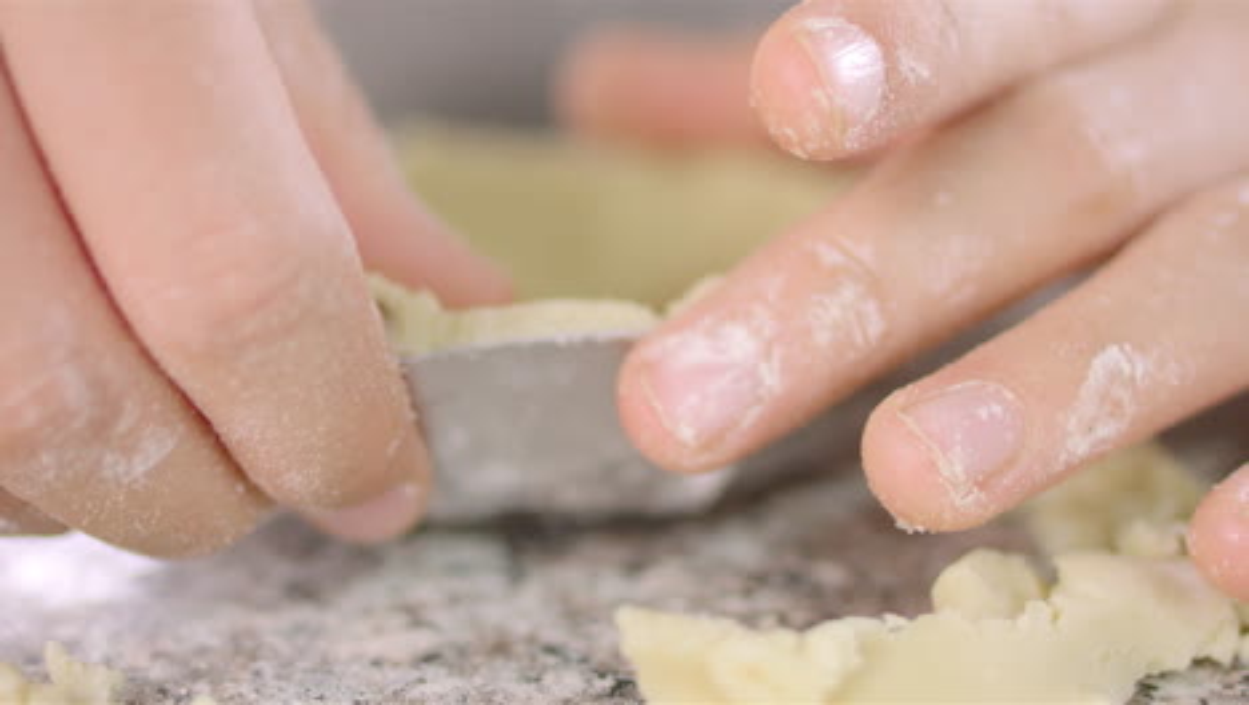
The range from the camera to the dough scrap seen at x=1119, y=506 is 24.8 cm.
